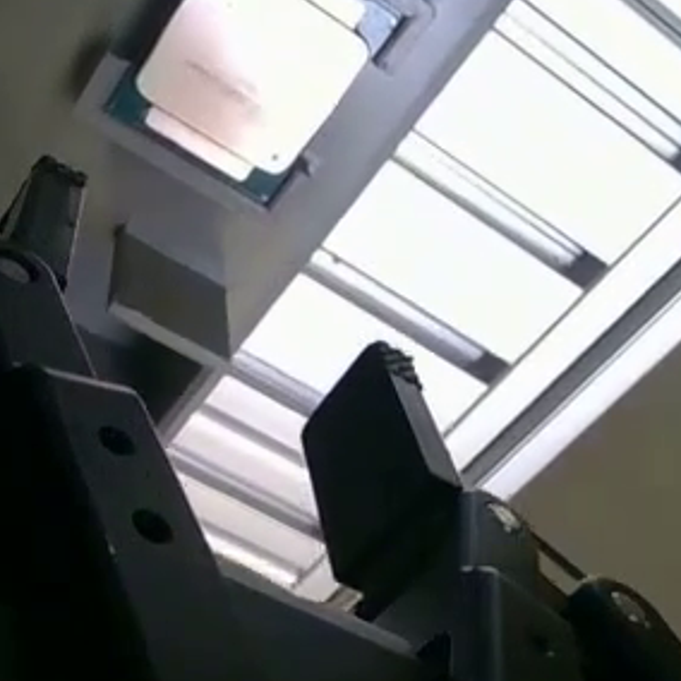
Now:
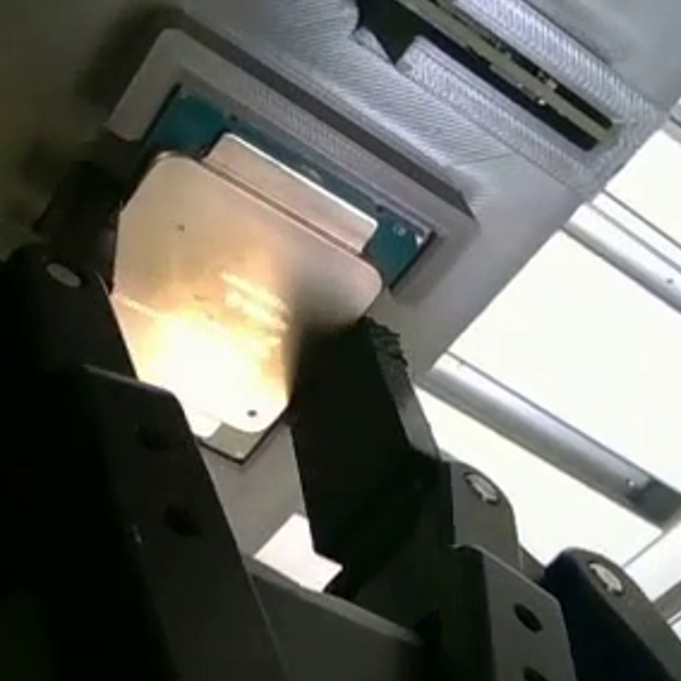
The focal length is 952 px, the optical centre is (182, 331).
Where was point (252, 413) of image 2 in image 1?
[275, 157]
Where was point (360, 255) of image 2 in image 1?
[354, 31]
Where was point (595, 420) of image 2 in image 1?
[529, 193]
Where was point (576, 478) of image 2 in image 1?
[517, 244]
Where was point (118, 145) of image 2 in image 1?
out of view
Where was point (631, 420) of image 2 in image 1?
[556, 194]
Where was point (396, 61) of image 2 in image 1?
out of view
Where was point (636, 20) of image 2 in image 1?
out of view
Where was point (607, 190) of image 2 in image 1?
out of view
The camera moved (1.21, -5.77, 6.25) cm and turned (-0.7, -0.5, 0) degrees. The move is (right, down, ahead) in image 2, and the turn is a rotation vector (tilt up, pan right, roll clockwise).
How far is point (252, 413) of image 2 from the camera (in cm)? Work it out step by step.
Same point in image 1: (275, 157)
Lens distortion: small
With the camera's turn undone = (275, 157) rotated by (0.7, 0.5, 0) degrees = (284, 145)
Disparity in y = 145 - 413 = -268 px
Pixels from centre = 145 - 331 = -186 px
Depth = (focal length × move down - pixels from centre × move ahead) / disparity = (952 × (-5.77) - (-186) × 6.25) / (-268) = (-5493.04 - (-1162.5)) / (-268) = -4330.54 / (-268) = 16.2 cm
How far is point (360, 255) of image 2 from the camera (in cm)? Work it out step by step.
Same point in image 1: (354, 31)
Lens distortion: small
With the camera's turn undone = (354, 31) rotated by (0.7, 0.5, 0) degrees = (363, 18)
Disparity in y = 18 - 255 = -237 px
Pixels from centre = 18 - 331 = -313 px
Depth = (focal length × move down - pixels from centre × move ahead) / disparity = (952 × (-5.77) - (-313) × 6.25) / (-237) = (-5493.04 - (-1956.25)) / (-237) = -3536.79 / (-237) = 14.9 cm
